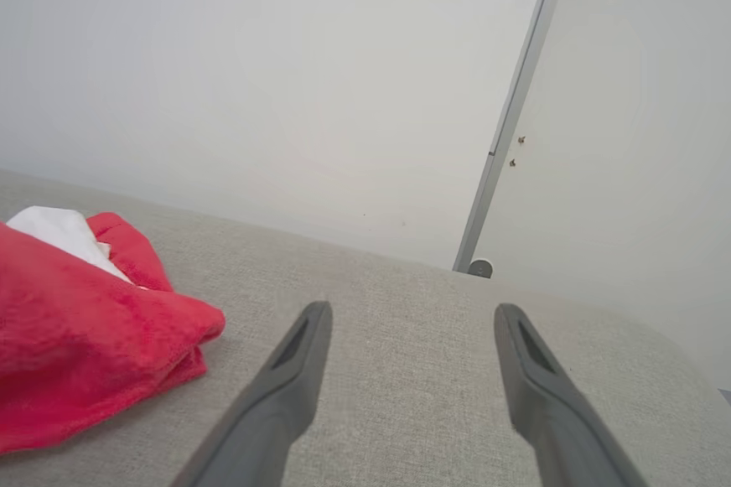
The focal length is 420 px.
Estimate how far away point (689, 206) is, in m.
0.671
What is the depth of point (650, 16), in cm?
55.7
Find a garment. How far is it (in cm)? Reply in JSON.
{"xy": [27, 342], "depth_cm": 16.1}
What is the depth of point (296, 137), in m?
0.621
